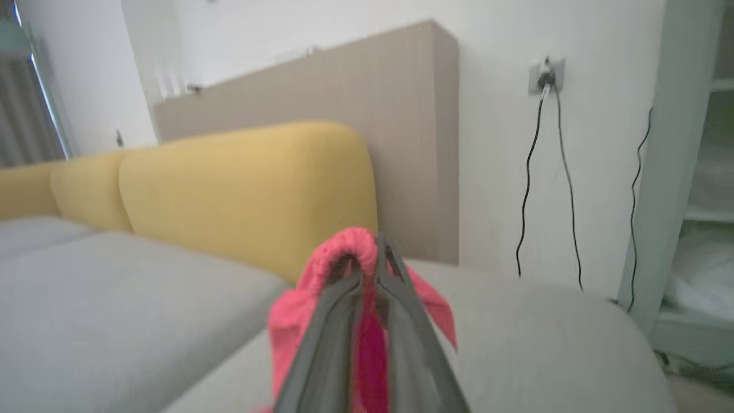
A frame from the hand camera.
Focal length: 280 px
From the look of it, the spot at x=356, y=91 is 0.831m from the camera.
The spot at x=425, y=245 lies at roughly 0.870m from the camera.
The real-world distance between the spot at x=114, y=125 and the spot at x=356, y=91 is approximately 1.792m.
Comparing the spot at x=649, y=14 and the spot at x=611, y=205, the more distant object is the spot at x=611, y=205.
The photo places the spot at x=578, y=55 at a depth of 0.750m.
Seen from the camera, the spot at x=114, y=125 lies at a depth of 1.700m.
Measured in 3D, the distance from the spot at x=425, y=245 to the spot at x=578, y=55 is 0.682m.
